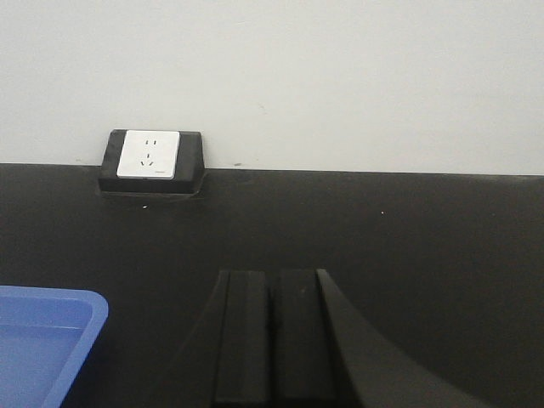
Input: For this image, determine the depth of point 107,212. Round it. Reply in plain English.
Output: Estimated at 61 cm.
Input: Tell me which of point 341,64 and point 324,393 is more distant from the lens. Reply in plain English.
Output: Point 341,64, it's more distant.
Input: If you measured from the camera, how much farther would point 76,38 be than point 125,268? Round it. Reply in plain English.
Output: Roughly 14 cm.
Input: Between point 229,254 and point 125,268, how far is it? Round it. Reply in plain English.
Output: They're about 12 cm apart.
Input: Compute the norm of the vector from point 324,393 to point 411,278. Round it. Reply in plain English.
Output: Somewhere around 44 cm.
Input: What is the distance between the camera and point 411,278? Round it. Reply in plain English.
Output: About 48 cm.
